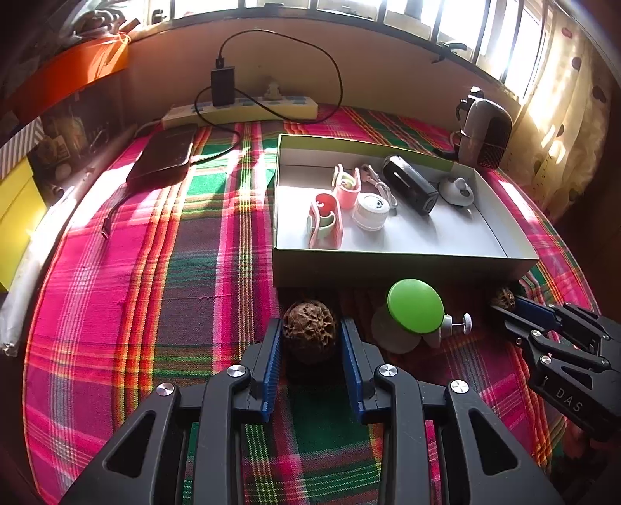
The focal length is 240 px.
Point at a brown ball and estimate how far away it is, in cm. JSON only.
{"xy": [309, 325], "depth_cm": 10.9}
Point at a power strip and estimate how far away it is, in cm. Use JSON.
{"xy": [296, 107], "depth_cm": 32.0}
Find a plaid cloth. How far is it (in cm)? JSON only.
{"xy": [171, 298], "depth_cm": 13.2}
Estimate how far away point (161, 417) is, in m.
0.051
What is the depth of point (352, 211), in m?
0.194
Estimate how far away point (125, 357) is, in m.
0.103
